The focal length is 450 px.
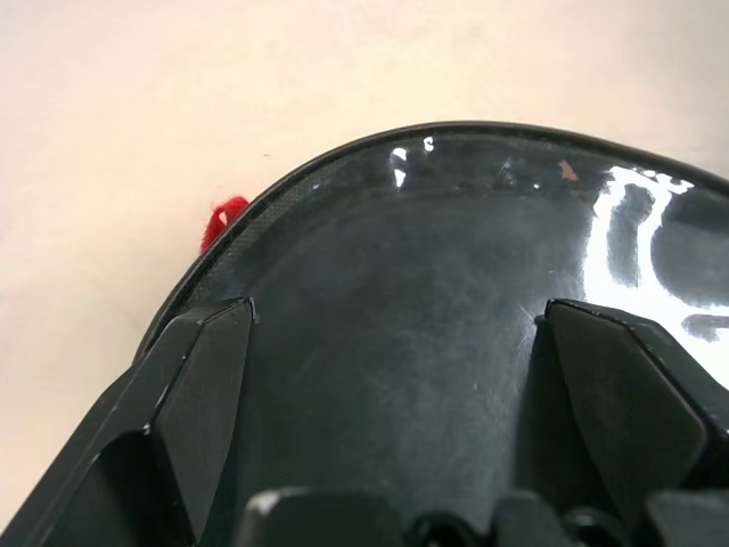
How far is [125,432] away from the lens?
0.186 ft

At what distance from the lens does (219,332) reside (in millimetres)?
79

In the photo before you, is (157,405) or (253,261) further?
(253,261)

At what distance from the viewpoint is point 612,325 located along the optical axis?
0.258 ft

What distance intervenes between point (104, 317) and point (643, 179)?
0.533 feet

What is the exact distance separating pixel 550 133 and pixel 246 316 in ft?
0.35

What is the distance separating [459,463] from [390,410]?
1.8 centimetres

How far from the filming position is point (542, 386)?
9.6 cm

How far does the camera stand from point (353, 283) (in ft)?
0.38

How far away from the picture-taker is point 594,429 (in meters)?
0.08

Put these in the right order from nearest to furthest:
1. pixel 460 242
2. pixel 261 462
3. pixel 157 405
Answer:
pixel 157 405 < pixel 261 462 < pixel 460 242

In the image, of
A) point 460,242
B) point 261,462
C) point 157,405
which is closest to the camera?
point 157,405

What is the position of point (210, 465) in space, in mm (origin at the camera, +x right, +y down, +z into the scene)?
(-25, 30, 71)

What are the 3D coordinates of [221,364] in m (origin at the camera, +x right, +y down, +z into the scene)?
(-0.025, 0.015, 0.079)

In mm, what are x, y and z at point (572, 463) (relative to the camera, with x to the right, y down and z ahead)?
(41, 37, 87)

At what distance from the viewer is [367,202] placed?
0.13 meters

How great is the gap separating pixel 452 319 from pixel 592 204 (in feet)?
0.19

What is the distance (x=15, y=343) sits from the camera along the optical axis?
0.12 metres

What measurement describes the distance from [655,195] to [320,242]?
0.325 feet

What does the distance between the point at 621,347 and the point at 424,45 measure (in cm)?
17.7

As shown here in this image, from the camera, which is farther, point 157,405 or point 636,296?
point 636,296

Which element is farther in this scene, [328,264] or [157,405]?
[328,264]

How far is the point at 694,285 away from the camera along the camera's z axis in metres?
0.12
